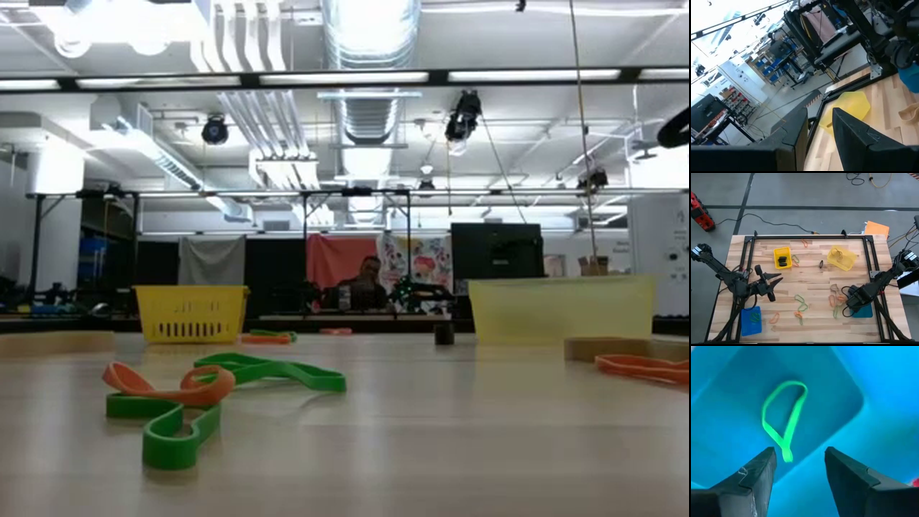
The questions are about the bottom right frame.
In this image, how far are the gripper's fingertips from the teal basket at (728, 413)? 2.6 inches
